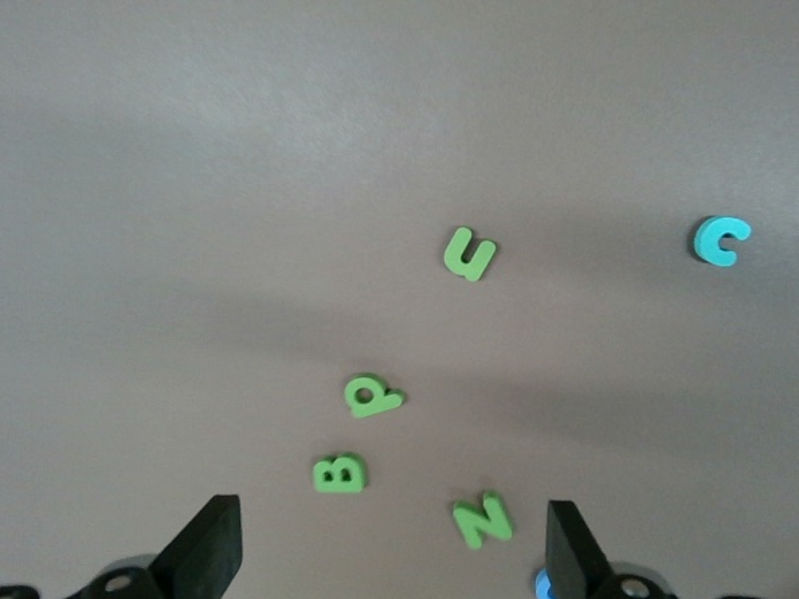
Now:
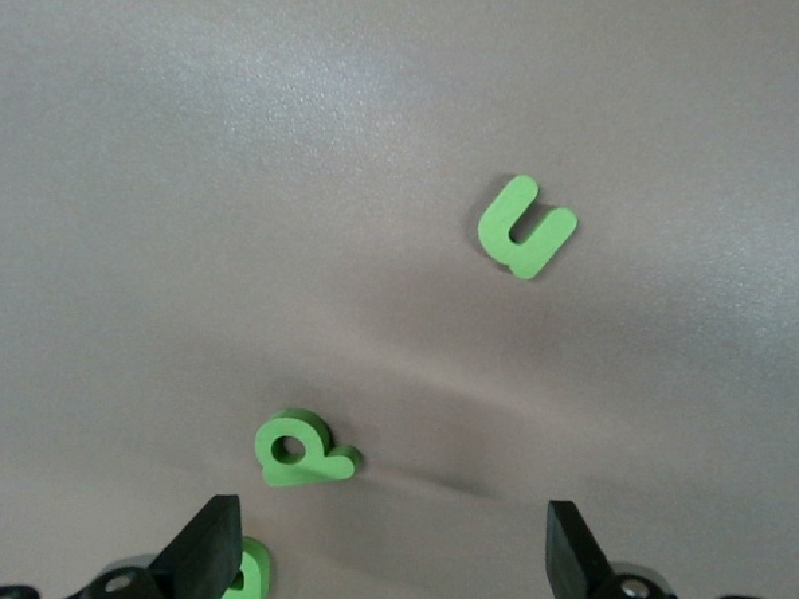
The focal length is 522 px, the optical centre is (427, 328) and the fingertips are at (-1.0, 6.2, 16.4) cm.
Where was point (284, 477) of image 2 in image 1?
[364, 411]
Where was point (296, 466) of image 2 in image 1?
[369, 404]
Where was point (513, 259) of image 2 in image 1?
[466, 272]
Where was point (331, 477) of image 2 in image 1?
[390, 407]
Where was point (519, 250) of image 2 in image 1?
[468, 266]
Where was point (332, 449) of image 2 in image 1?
[388, 391]
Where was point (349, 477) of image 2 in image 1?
[400, 405]
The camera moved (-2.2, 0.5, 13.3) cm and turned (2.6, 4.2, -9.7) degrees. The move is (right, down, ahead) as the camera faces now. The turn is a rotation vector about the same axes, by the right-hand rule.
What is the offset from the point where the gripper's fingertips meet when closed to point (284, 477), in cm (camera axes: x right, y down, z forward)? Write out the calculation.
Same point in image 1: (364, 411)
Lens distortion: small
With the camera's turn undone = (364, 411) rotated by (-2.6, -4.2, 9.7) degrees = (309, 421)
Disparity in y = 421 - 477 = -56 px
Pixels from centre = 421 - 328 = 93 px
Depth = (focal length * move down - pixels from centre * move ahead) / disparity = (522 * 0.5 - 93 * 13.3) / (-56) = (261 - 1236.9) / (-56) = -975.9 / (-56) = 17.4 cm
Right of the camera = (x - centre x) * depth / focal length = (284 - 427) * 17.4 / 522 = -4.8 cm
Down from the camera = (y - centre y) * depth / focal length = (477 - 328) * 17.4 / 522 = 5.0 cm
Offset = (right, down, depth) - fingertips = (-4.8, 5.0, 17.4) - (-1.0, 6.2, 16.4) = (-3.8, -1.2, 1.0) cm
Between the fingers? maybe
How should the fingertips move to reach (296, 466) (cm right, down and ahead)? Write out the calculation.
Same point in image 1: (369, 404)
Lens distortion: small
With the camera's turn undone = (369, 404) rotated by (-2.6, -4.2, 9.7) degrees = (315, 415)
Disparity in y = 415 - 466 = -51 px
Pixels from centre = 415 - 328 = 87 px
Depth = (focal length * move down - pixels from centre * move ahead) / disparity = (522 * 0.5 - 87 * 13.3) / (-51) = (261 - 1157.1) / (-51) = -896.1 / (-51) = 17.6 cm
Right of the camera = (x - centre x) * depth / focal length = (296 - 427) * 17.6 / 522 = -4.4 cm
Down from the camera = (y - centre y) * depth / focal length = (466 - 328) * 17.6 / 522 = 4.7 cm
Offset = (right, down, depth) - fingertips = (-4.4, 4.7, 17.6) - (-1.0, 6.2, 16.4) = (-3.4, -1.5, 1.2) cm
Between the fingers? maybe
